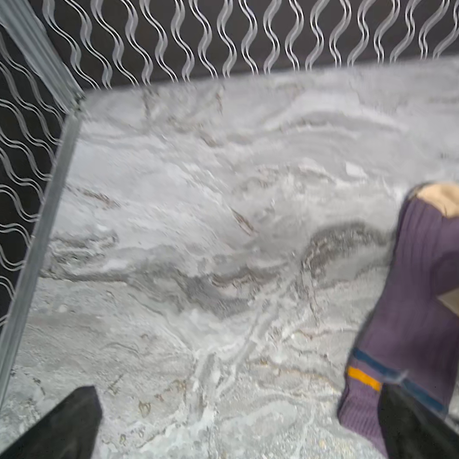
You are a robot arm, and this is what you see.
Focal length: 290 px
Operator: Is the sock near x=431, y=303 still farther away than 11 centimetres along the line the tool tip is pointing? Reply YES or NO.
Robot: YES
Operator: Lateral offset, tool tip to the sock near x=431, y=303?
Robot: right by 0.236 metres
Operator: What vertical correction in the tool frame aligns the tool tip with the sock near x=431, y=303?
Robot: down by 0.138 metres
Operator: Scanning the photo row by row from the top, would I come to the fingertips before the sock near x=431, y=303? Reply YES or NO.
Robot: NO
